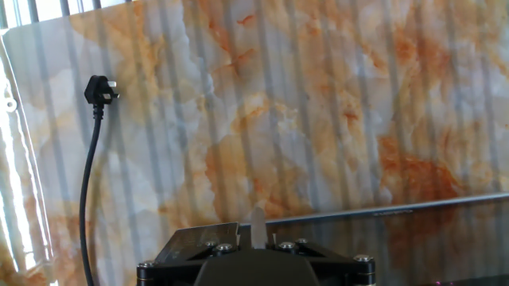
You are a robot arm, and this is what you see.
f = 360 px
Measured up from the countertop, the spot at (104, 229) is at 0 cm.
